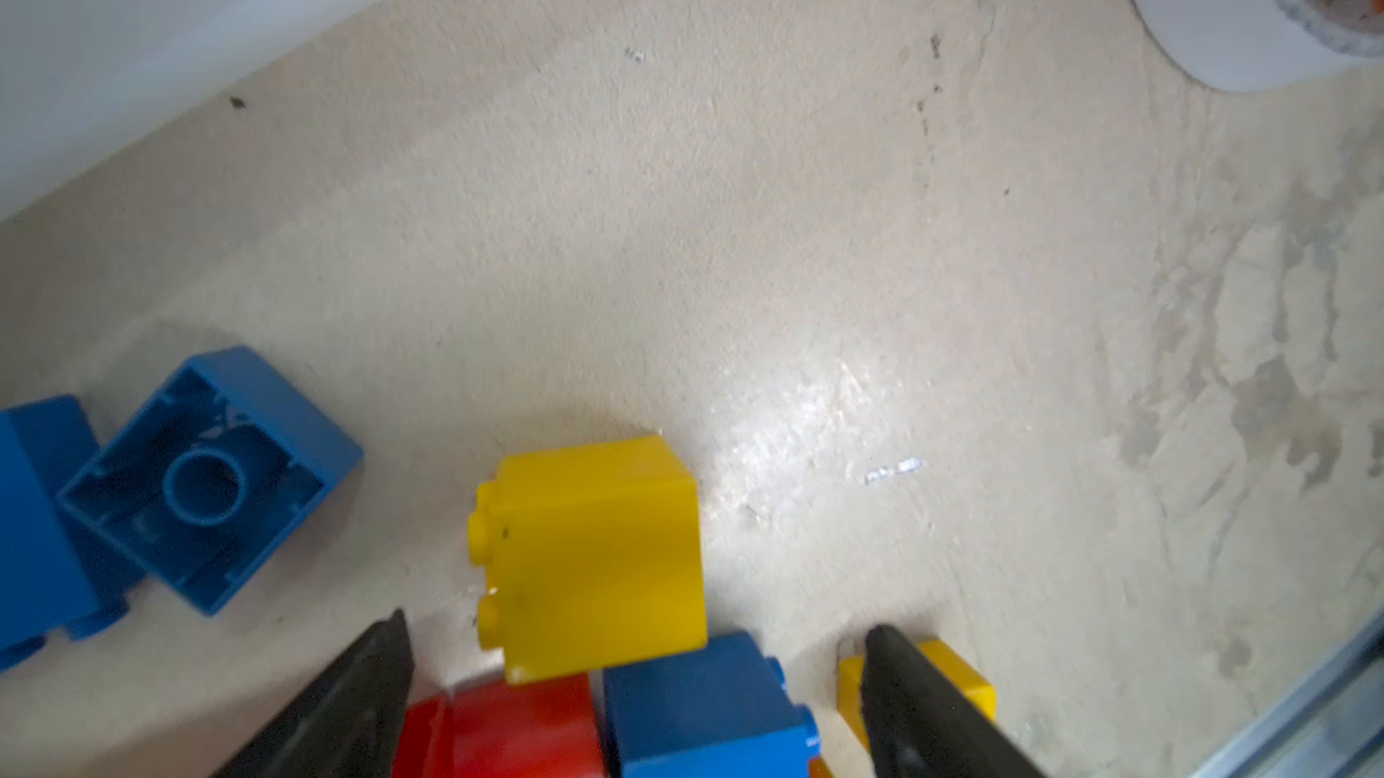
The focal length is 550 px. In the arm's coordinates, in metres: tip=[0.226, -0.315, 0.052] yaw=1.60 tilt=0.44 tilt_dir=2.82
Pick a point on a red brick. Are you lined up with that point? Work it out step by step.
Red brick: pixel (523, 762)
Spot straight below the gripper: (623, 624)
Gap right in the picture ≈ -0.020 m
Gap up in the picture ≈ -0.033 m
Picture right, in the arm's axes = (cos(yaw), sin(yaw)) = (cos(1.60), sin(1.60)) = (-0.029, 1.000)
Picture up, in the arm's axes = (-sin(yaw), cos(yaw)) = (-1.000, -0.029)
Move = gap right × picture right + gap up × picture up = -0.020 × (-0.029, 1.000) + (-0.033) × (-1.000, -0.029) = (0.034, -0.019) m
New position = tip + move = (0.226, -0.315) + (0.034, -0.019) = (0.260, -0.334) m
Length of the move = √(0.034² + (-0.019)²) = 0.039 m
Lined up (within 0.02 m)? 0.039 ≥ 0.02, so no
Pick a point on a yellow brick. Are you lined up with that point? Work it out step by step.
Yellow brick: pixel (593, 550)
Spot straight below the gripper: (623, 624)
Gap right in the picture ≈ -0.006 m
Gap up in the picture ≈ 0.014 m
Picture right, in the arm's axes = (cos(yaw), sin(yaw)) = (cos(1.60), sin(1.60)) = (-0.029, 1.000)
Picture up, in the arm's axes = (-sin(yaw), cos(yaw)) = (-1.000, -0.029)
Move = gap right × picture right + gap up × picture up = -0.006 × (-0.029, 1.000) + 0.014 × (-1.000, -0.029) = (-0.014, -0.006) m
New position = tip + move = (0.226, -0.315) + (-0.014, -0.006) = (0.212, -0.321) m
Length of the move = √((-0.014)² + (-0.006)²) = 0.015 m
Lined up (within 0.02 m)? 0.015 < 0.02, so yes
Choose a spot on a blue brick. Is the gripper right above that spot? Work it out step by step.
Blue brick: pixel (706, 729)
Spot straight below the gripper: (623, 624)
Gap right in the picture ≈ 0.017 m
Gap up in the picture ≈ -0.026 m
Picture right, in the arm's axes = (cos(yaw), sin(yaw)) = (cos(1.60), sin(1.60)) = (-0.029, 1.000)
Picture up, in the arm's axes = (-sin(yaw), cos(yaw)) = (-1.000, -0.029)
Move = gap right × picture right + gap up × picture up = 0.017 × (-0.029, 1.000) + (-0.026) × (-1.000, -0.029) = (0.026, 0.018) m
New position = tip + move = (0.226, -0.315) + (0.026, 0.018) = (0.252, -0.297) m
Length of the move = √(0.026² + 0.018²) = 0.032 m
Lined up (within 0.02 m)? 0.032 ≥ 0.02, so no
